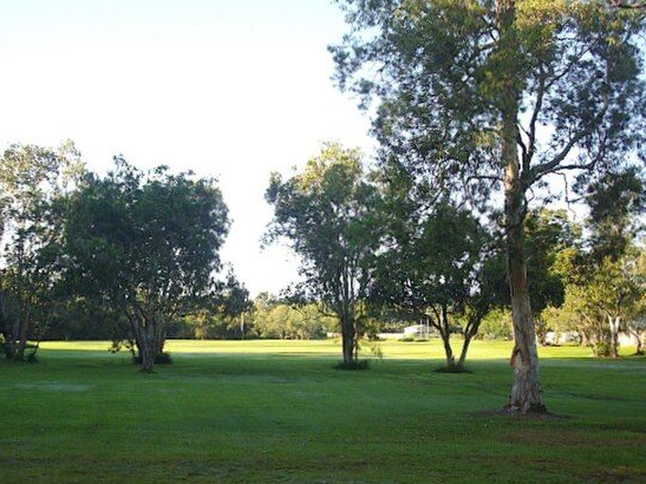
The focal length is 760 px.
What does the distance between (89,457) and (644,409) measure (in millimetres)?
20759

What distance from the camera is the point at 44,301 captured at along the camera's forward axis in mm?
67341

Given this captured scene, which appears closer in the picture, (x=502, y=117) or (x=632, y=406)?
(x=502, y=117)

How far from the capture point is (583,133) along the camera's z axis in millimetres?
24086

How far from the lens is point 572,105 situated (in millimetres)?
23876

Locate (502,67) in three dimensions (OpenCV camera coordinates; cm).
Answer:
(497, -482, 2147)

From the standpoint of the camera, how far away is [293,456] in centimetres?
1562

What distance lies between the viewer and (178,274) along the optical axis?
55038mm

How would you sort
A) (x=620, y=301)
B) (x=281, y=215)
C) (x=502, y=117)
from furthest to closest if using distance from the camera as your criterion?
(x=620, y=301) → (x=281, y=215) → (x=502, y=117)

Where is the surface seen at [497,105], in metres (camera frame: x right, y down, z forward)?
(5.00, -3.90, 22.14)

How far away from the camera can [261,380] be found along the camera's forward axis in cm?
4281

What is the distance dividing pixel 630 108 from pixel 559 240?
20.6ft

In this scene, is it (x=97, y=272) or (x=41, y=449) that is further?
(x=97, y=272)

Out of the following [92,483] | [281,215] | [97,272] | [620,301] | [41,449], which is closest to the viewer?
[92,483]

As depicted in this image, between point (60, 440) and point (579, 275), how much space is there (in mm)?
18992

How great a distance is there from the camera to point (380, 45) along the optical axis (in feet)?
81.4

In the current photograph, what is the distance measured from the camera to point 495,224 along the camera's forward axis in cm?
2432

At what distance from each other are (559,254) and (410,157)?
17.7 m

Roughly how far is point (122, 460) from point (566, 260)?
21.4m

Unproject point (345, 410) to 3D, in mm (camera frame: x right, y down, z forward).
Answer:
(781, 5892, 26353)

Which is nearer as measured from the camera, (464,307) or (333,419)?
(333,419)

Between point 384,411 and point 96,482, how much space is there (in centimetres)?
1528

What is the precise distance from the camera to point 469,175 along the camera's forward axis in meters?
23.9
